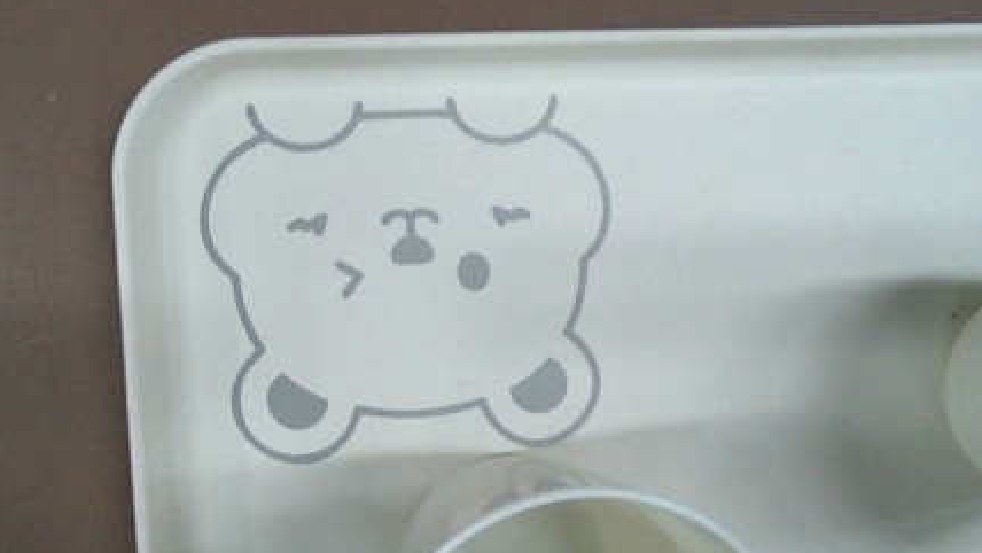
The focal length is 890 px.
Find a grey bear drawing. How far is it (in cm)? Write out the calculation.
Pixel: (404, 274)
Endpoints: (230, 286), (588, 271)
Size in pixels = √((588 − 230)² + (286 − 271)²) = 358 px
True size ≈ 9.1 cm
Depth = focal length × true size / size in pixels = 890 × 9.1 / 358 = 22.6 cm
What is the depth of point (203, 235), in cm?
22.2
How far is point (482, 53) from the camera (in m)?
0.228
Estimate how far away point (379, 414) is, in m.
0.228
